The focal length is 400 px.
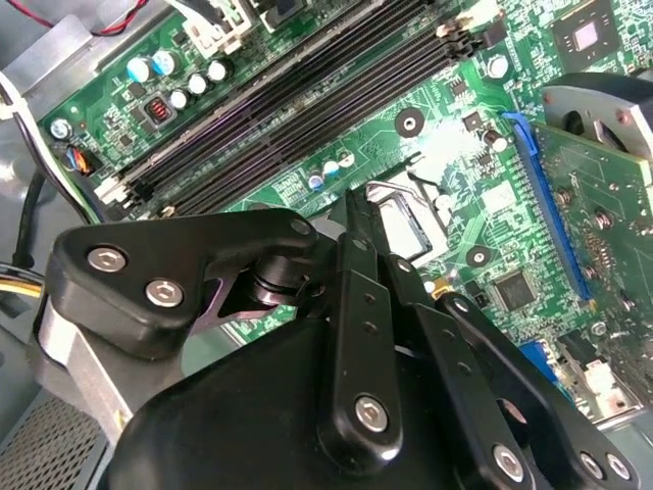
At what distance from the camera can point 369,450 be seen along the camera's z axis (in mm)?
59

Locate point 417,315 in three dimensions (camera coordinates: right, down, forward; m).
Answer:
(0.023, 0.018, 0.099)

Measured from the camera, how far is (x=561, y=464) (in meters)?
0.081

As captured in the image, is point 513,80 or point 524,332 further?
point 524,332

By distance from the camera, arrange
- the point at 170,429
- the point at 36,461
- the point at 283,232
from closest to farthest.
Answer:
the point at 170,429 < the point at 283,232 < the point at 36,461

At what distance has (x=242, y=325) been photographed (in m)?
0.211

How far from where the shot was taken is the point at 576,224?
0.528 feet

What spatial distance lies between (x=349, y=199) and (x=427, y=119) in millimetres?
47

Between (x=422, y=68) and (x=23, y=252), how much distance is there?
0.201 metres

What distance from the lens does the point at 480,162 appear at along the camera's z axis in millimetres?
174

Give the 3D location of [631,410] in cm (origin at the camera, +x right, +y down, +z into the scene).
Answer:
(14.8, 8.1, 19.3)

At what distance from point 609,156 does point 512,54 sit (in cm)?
6.5

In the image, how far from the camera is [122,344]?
71mm

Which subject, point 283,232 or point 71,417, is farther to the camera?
point 71,417

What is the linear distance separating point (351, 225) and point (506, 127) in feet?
0.275

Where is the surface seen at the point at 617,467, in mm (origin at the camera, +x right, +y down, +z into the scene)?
(61, 47, 83)

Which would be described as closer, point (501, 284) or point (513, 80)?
point (513, 80)

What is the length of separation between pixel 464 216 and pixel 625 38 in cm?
9.0

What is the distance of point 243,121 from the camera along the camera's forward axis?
157mm

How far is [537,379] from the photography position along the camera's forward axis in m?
0.100

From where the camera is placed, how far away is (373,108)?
159mm

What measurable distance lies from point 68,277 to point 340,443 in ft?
0.171

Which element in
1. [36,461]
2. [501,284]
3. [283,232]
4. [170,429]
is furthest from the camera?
[501,284]
